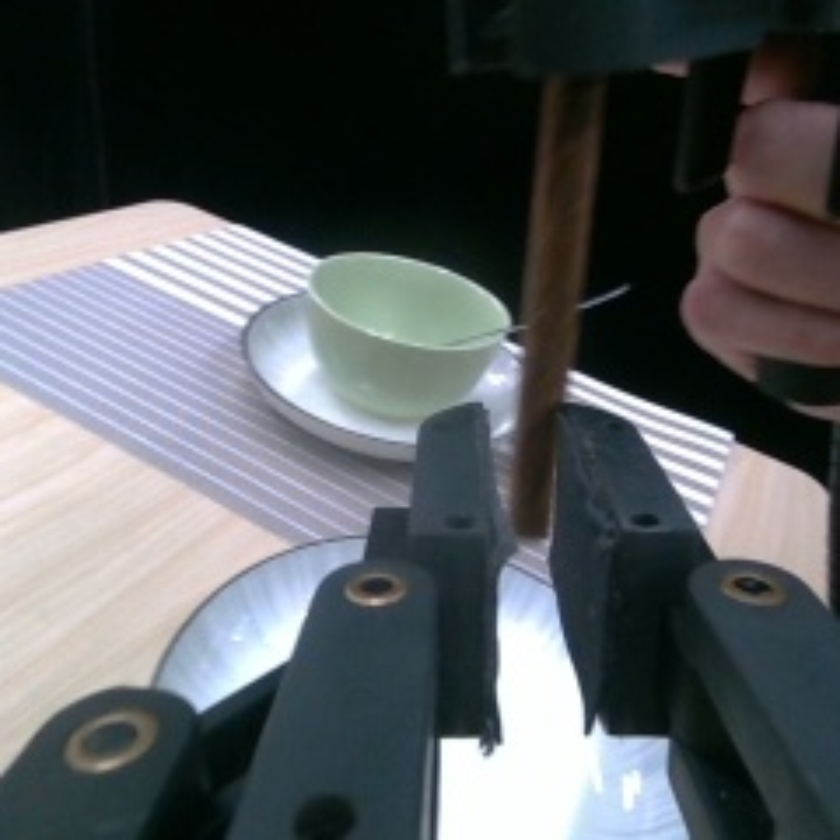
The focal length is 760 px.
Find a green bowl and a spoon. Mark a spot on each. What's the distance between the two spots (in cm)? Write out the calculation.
Green bowl: at (400, 309), depth ≈ 49.2 cm
Spoon: at (495, 330), depth ≈ 46.1 cm
Difference across the image ≈ 6.2 cm
Depth difference = 49.2 − 46.1 = 3.1 cm
Total distance = √(difference across the image² + depth difference²) = √(6.2² + 3.1²) = 6.9 cm
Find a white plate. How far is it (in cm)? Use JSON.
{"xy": [362, 432], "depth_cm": 39.9}
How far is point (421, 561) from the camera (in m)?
0.078
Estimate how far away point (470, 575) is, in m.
0.078
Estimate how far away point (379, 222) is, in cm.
135.2
